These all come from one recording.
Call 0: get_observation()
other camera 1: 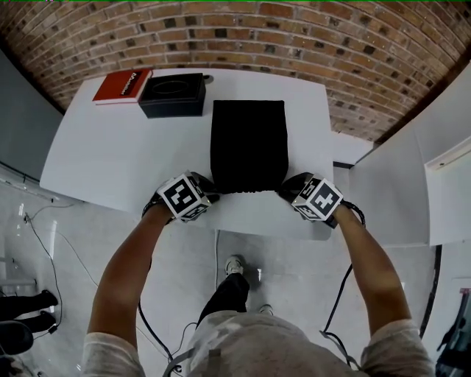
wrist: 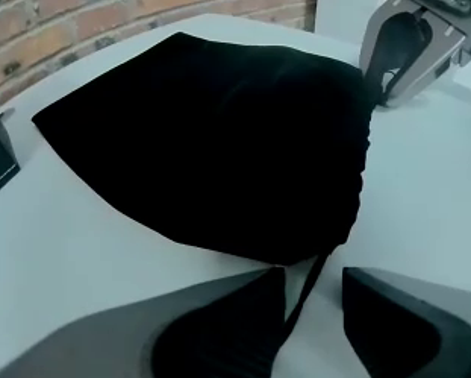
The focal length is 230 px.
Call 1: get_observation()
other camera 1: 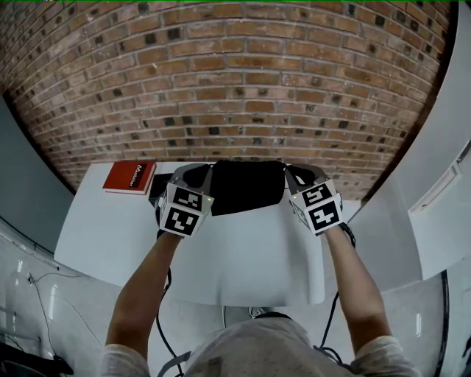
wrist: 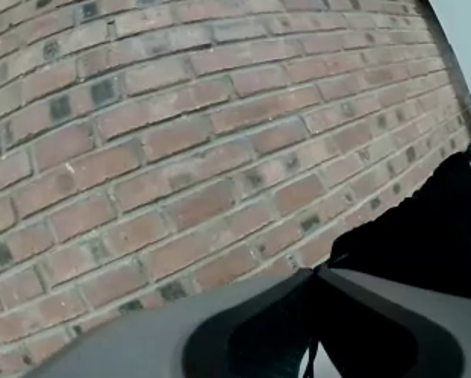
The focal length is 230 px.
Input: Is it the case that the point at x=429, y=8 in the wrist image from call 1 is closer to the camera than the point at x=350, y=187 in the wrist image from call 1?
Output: No.
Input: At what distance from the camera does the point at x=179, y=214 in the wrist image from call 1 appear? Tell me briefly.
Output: That's 39.0cm.
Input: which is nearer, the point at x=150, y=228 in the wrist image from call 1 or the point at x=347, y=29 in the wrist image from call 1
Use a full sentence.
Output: The point at x=150, y=228 in the wrist image from call 1 sits closer.
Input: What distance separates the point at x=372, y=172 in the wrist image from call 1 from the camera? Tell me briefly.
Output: Roughly 46.2cm.
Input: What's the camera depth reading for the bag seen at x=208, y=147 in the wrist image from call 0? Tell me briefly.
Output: That's 17.5cm.
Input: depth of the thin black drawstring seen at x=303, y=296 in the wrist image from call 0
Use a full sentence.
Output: The thin black drawstring seen at x=303, y=296 in the wrist image from call 0 sits about 10.8cm away.
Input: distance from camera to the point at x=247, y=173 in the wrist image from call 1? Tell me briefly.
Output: The depth is 41.0cm.
